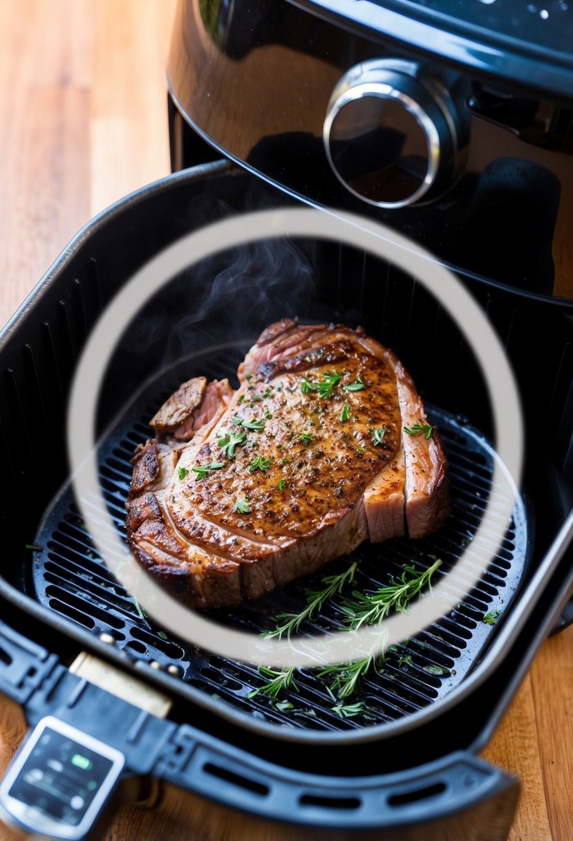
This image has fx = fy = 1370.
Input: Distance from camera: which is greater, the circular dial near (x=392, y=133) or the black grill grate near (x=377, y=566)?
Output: the black grill grate
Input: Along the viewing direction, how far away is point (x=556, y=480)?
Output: 0.666 metres
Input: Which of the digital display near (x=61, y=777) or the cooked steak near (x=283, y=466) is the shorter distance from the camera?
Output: the digital display
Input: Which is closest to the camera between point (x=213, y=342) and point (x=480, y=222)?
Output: point (x=480, y=222)
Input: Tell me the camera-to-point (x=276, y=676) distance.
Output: 0.598 metres
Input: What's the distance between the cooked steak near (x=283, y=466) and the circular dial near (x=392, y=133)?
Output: 0.165 metres
